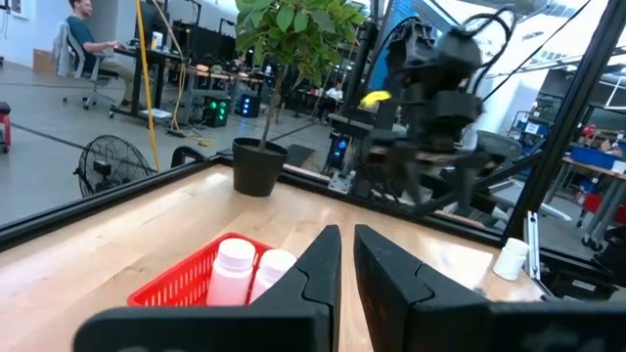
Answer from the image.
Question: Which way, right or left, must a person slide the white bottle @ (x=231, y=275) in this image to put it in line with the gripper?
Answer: Right

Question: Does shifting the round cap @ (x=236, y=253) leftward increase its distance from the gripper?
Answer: Yep

